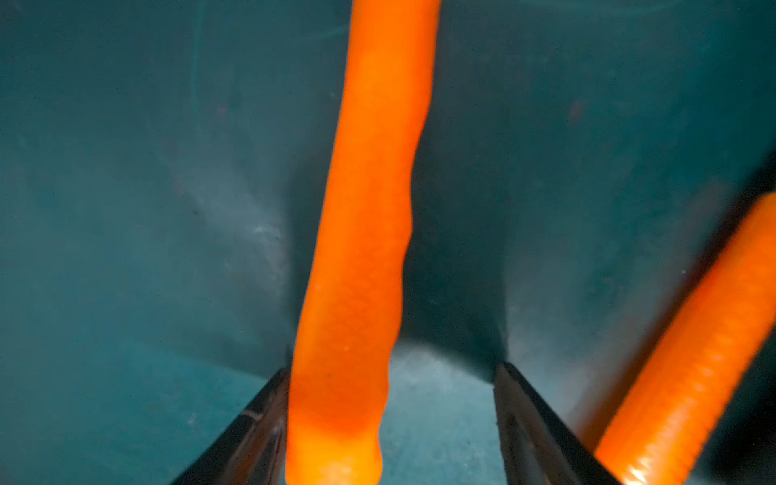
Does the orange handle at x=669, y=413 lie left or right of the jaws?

right

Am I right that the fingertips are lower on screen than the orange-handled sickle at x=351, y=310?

yes

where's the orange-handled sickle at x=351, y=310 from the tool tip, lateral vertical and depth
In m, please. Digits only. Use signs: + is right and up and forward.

[-0.008, 0.045, -0.013]

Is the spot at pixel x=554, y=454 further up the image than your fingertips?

no

